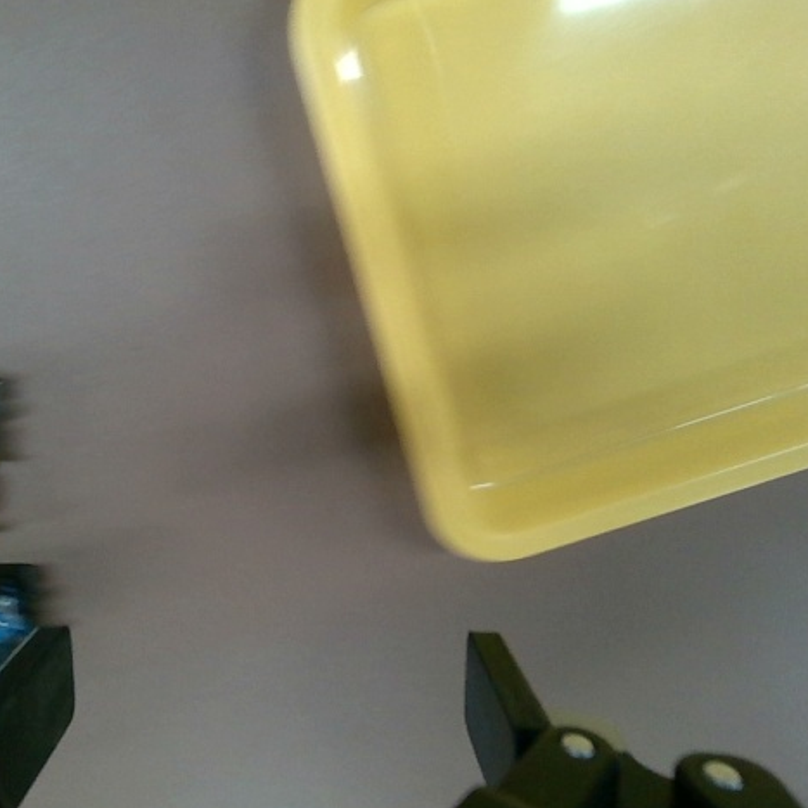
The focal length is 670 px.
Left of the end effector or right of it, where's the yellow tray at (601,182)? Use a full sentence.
For alignment with the yellow tray at (601,182), the direction of travel is right.
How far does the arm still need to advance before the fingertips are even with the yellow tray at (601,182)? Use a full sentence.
In the pointing direction, the distance still to close between the jaws and the yellow tray at (601,182) is 13.6 cm.
